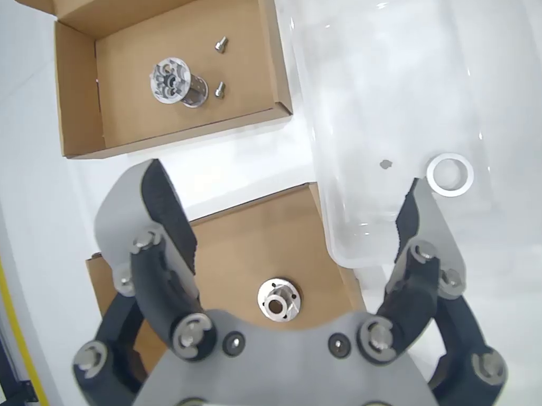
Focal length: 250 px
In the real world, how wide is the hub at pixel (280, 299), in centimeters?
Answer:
5.4
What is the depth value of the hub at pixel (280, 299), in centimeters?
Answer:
31.1
